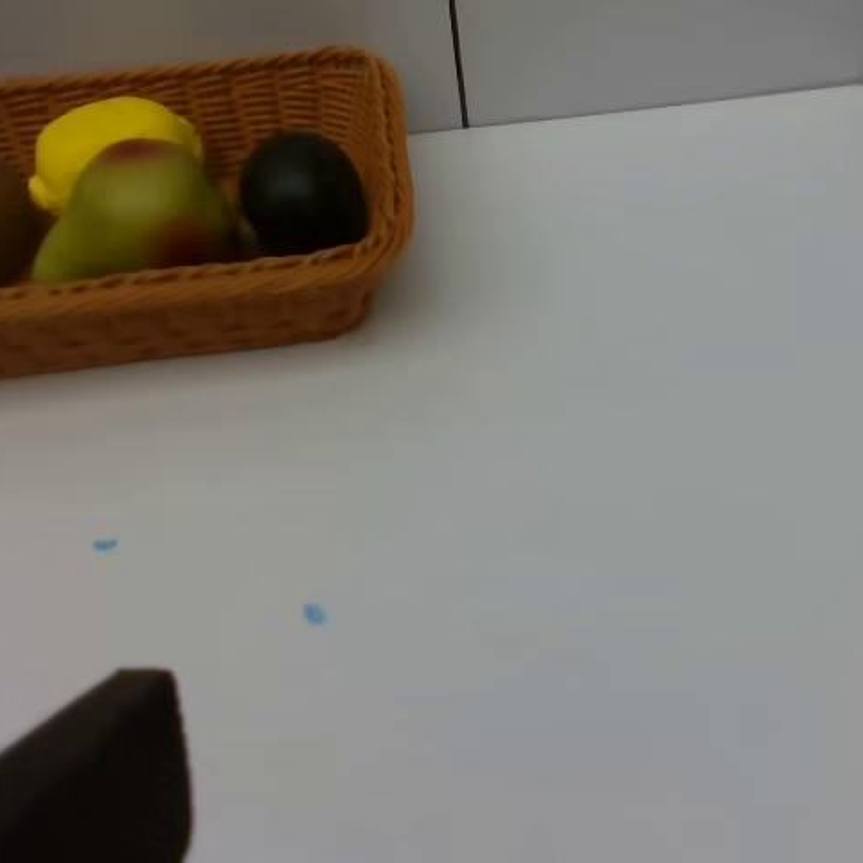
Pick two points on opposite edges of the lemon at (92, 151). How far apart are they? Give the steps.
Actual span ≈ 7.9 cm
Opposite edges: (35, 173), (183, 118)
Span in the image = √((183 - 35)² + (173 - 118)²) = 158 px
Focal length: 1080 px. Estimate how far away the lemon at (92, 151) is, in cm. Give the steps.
Depth = focal length × actual span / span in the image = 1080 × 7.9 / 158 = 54.0 cm
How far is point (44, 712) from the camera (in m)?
0.423
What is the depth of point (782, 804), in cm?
38.9
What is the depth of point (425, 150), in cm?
68.3
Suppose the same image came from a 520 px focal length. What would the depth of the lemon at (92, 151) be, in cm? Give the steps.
Depth = focal length × actual span / span in the image = 520 × 7.9 / 158 = 26.0 cm
